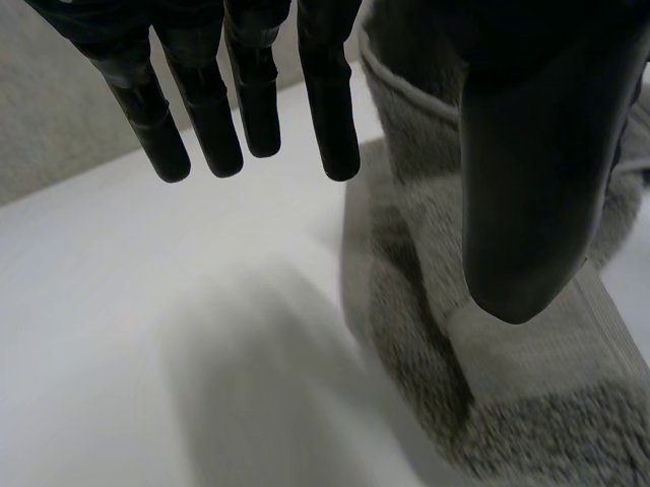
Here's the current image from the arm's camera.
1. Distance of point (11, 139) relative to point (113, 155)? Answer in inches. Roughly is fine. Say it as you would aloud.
Six inches
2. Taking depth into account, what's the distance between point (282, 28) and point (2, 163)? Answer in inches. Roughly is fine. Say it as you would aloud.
Twenty-one inches
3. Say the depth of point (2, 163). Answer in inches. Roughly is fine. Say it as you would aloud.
Twenty-four inches
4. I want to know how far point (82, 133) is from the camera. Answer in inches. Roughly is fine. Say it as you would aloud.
Twenty-six inches
